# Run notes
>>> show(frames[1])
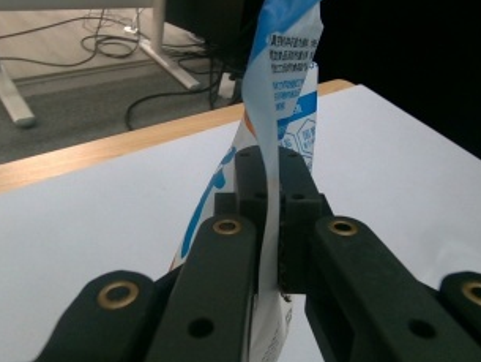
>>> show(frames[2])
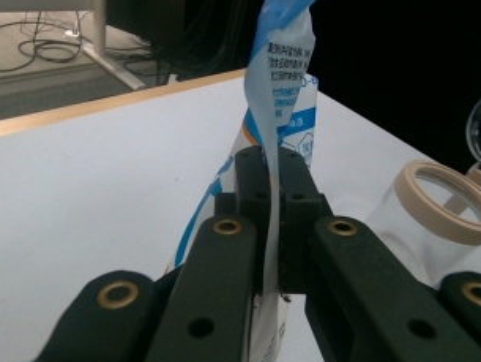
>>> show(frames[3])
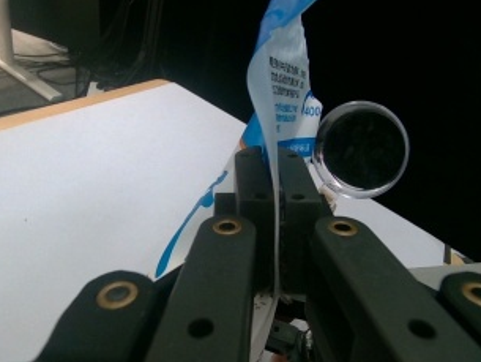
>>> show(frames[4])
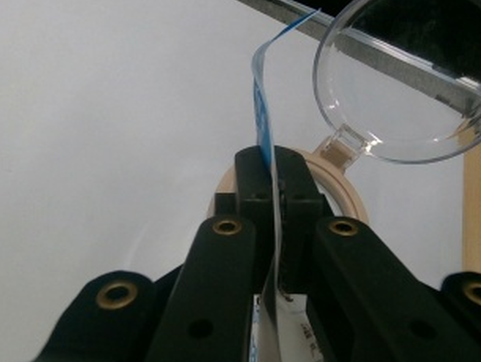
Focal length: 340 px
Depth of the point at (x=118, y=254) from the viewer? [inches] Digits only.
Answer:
8.8
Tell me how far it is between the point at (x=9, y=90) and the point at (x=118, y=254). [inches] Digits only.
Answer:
5.9
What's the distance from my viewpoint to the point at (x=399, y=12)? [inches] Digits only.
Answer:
5.5
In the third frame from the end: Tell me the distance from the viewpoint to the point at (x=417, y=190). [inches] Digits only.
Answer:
9.9
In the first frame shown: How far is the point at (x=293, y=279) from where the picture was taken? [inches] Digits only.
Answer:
3.5
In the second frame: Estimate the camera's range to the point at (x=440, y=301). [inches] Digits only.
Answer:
2.4
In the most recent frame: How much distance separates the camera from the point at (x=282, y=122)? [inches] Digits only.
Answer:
12.1
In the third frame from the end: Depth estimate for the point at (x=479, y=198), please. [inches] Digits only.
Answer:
10.8
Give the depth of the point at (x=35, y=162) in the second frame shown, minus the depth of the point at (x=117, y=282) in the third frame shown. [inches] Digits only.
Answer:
9.5
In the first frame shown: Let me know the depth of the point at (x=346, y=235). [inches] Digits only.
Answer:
2.9
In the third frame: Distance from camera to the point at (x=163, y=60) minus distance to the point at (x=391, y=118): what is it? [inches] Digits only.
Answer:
50.2
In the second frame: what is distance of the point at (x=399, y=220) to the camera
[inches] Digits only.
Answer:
10.5
